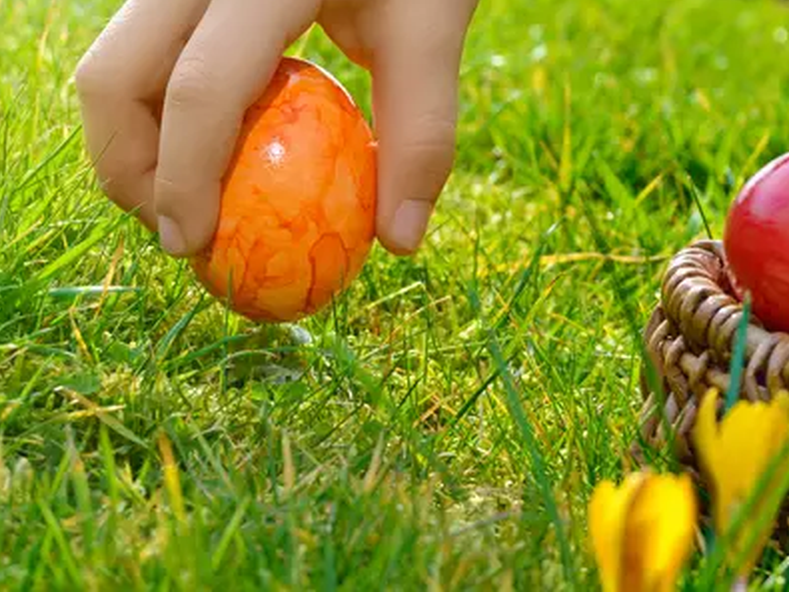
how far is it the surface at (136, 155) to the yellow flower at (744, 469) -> 0.17 m
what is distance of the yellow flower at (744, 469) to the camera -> 0.45 m
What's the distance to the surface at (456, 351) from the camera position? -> 0.61 m
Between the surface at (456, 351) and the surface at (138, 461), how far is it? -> 0.11 m
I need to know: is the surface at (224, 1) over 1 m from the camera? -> No
